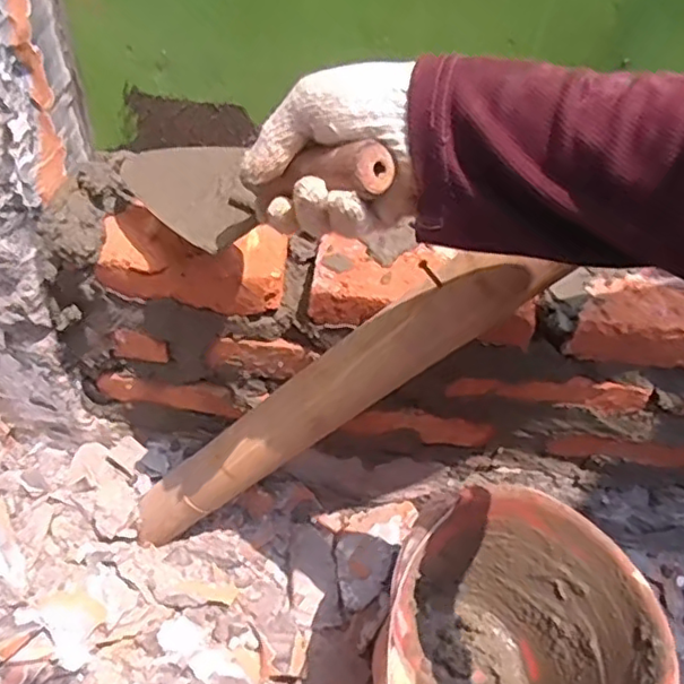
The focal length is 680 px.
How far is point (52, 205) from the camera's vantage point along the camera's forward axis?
0.581m

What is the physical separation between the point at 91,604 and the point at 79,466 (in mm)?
160

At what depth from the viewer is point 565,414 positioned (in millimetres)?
678

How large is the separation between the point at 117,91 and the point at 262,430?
324 mm

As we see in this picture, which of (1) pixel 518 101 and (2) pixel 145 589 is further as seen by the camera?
(2) pixel 145 589

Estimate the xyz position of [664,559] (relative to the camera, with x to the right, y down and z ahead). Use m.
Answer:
(0.370, 0.250, 0.794)

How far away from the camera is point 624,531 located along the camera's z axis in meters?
0.778

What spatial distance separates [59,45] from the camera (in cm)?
55.2

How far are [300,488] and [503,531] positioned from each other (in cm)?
23.1

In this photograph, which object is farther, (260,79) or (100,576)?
(100,576)

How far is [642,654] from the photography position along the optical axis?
57.0 centimetres

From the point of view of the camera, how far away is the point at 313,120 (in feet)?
1.211

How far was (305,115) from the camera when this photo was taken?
372mm

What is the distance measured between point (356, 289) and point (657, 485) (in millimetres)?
412

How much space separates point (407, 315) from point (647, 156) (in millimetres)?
213

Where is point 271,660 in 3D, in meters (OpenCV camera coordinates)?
(-0.068, 0.308, 0.648)

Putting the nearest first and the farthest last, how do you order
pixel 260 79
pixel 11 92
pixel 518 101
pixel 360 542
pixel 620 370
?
pixel 518 101
pixel 11 92
pixel 260 79
pixel 620 370
pixel 360 542

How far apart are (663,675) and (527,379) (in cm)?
26.4

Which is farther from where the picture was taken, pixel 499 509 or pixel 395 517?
pixel 395 517

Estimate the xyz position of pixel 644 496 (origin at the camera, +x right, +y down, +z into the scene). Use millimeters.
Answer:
(328, 168, 748)

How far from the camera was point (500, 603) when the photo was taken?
0.682 m

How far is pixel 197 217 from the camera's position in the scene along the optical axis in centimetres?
51.8

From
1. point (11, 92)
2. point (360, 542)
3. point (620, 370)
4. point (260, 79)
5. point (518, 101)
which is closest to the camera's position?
point (518, 101)
